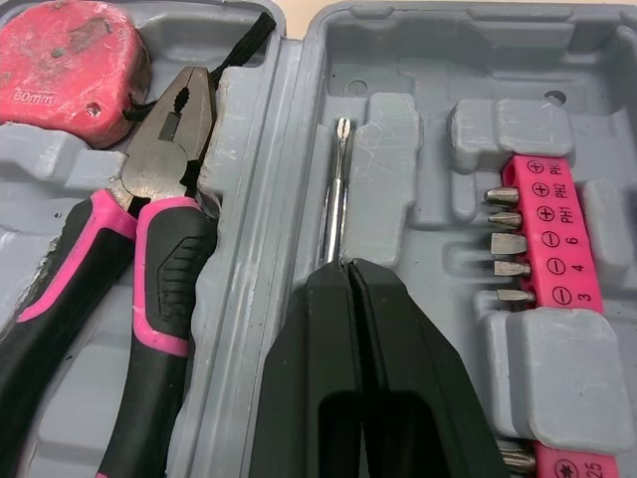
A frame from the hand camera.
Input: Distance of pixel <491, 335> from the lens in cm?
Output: It's roughly 10.2 cm from the lens.
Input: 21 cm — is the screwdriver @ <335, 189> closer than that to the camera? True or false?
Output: true
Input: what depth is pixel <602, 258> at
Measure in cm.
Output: Roughly 10.7 cm from the viewpoint.
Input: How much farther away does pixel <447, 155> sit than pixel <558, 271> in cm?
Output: Close to 2.7 cm.
